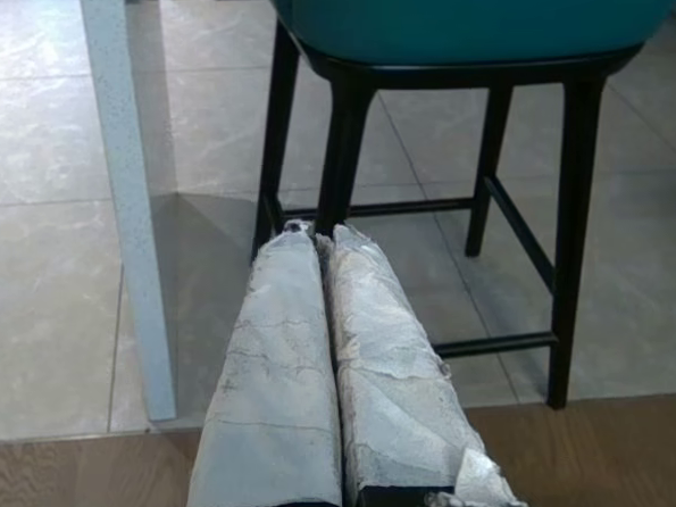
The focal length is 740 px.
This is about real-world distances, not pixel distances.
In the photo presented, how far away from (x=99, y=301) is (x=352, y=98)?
684mm

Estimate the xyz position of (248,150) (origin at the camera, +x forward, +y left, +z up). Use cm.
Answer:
(169.6, 20.9, 23.6)

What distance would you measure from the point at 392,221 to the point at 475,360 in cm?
39.4

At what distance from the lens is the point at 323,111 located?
185.5 cm

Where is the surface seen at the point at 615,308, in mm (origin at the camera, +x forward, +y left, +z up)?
(1342, -480, -98)

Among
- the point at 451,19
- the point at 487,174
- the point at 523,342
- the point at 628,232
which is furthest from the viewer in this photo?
the point at 628,232

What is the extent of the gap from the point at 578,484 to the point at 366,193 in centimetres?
75.0

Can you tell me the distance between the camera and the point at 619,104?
1.970 meters

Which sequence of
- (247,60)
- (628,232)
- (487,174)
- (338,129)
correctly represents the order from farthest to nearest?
(247,60)
(628,232)
(487,174)
(338,129)

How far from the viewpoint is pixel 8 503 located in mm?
940

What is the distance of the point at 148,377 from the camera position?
1.009 metres

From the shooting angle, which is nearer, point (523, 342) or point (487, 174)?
point (523, 342)

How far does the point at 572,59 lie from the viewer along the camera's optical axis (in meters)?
0.774

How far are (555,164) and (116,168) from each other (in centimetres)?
118.3

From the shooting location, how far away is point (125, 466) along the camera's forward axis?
100.0 cm

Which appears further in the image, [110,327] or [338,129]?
[110,327]

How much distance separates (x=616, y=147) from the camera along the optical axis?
5.877ft

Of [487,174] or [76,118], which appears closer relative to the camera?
[487,174]

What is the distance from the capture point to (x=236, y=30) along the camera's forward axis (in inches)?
88.15

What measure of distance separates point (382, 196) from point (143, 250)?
0.788 meters

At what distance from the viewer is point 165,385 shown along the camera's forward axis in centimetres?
101.7

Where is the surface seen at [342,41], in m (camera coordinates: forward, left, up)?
(0.727, -0.002, 0.204)

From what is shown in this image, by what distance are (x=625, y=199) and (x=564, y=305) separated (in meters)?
0.667
